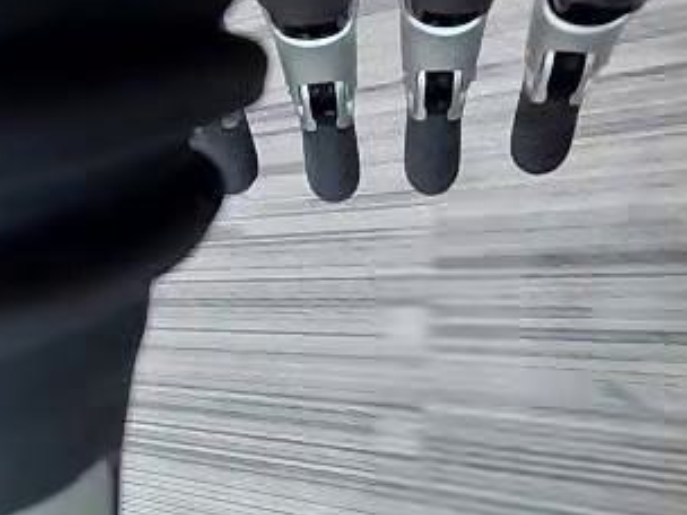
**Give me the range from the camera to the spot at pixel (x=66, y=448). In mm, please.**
About 86 mm.

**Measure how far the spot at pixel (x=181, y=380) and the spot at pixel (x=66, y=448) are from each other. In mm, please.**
About 799 mm.

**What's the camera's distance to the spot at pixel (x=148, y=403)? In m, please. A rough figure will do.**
About 0.88 m.

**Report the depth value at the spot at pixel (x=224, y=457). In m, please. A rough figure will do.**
About 0.80 m.

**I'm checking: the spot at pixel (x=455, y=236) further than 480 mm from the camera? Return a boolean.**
True

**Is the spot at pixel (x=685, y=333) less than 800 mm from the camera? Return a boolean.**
True

